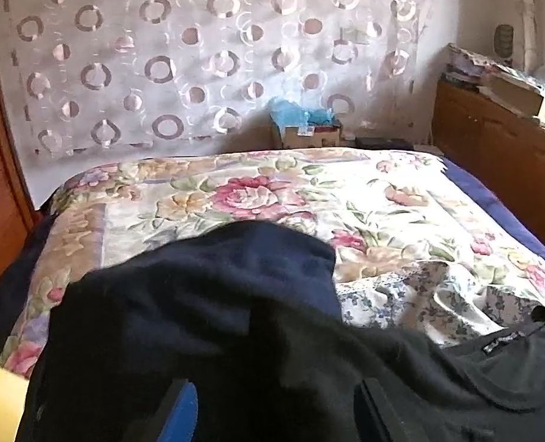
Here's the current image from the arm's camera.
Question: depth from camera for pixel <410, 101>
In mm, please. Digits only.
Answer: 1930

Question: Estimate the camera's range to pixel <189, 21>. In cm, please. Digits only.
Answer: 151.3

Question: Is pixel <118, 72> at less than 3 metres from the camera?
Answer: Yes

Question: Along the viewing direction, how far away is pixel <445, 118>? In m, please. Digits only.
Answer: 1.915

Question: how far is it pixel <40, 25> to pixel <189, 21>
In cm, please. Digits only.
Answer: 71.3

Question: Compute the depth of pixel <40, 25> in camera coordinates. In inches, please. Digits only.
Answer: 50.7

